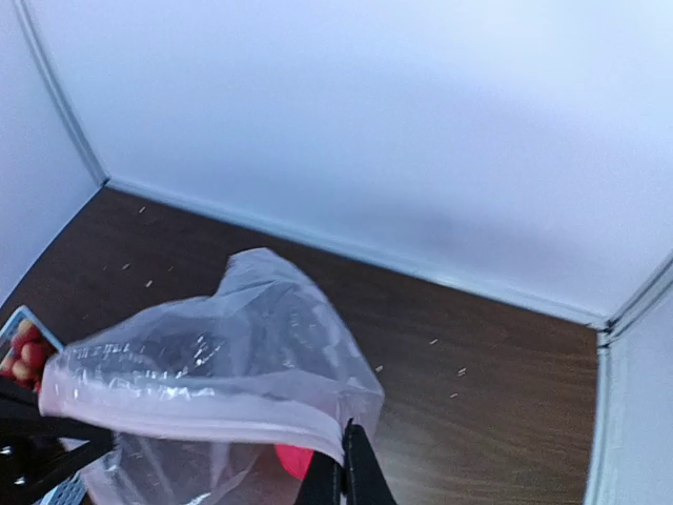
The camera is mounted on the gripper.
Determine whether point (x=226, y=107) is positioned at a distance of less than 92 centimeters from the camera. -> Yes.
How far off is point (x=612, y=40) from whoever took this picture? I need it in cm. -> I'd estimate 23.4 centimeters.
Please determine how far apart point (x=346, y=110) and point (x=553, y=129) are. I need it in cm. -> They're about 24.9 centimeters apart.
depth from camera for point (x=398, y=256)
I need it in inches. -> Looks like 22.3 inches.
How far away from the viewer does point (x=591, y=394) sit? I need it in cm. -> I'd say 39.6 centimeters.
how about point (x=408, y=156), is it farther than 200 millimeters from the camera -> Yes.
